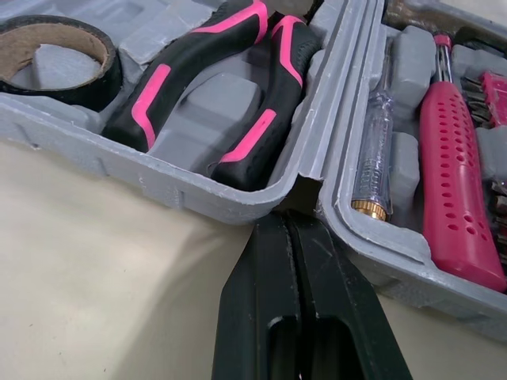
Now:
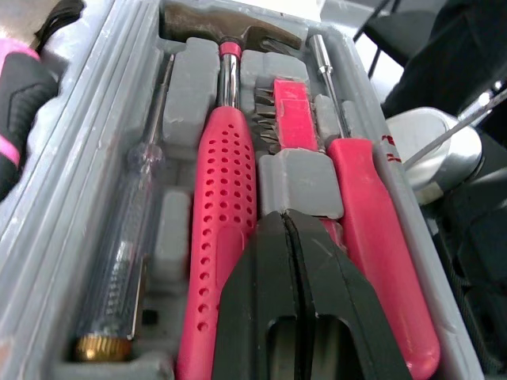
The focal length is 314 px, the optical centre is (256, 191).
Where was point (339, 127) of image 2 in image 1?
out of view
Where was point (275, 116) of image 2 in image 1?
[486, 101]
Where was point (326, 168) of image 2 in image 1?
out of view
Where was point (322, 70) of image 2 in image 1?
out of view
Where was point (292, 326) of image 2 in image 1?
on the gripper
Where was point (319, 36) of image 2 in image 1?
out of view
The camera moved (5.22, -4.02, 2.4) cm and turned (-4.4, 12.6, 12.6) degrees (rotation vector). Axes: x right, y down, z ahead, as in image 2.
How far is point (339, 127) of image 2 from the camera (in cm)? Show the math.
In image 1: out of view, so can't triangulate
Depth ≈ 14.4 cm
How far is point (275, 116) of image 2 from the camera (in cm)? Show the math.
In image 1: (486, 101)
Lens distortion: small
With the camera's turn undone = (486, 101) rotated by (4.4, -12.6, -12.6) degrees = (374, 49)
Disparity in x = 374 − 275 = 99 px
Pixels from centre = 374 − 256 = 118 px
Depth = (focal length × move right − pixels from centre × move ahead) / disparity = (314 × 5.22 − 118 × 2.4) / 99 = (1639.08 − 283.2) / 99 = 1355.88 / 99 = 13.7 cm
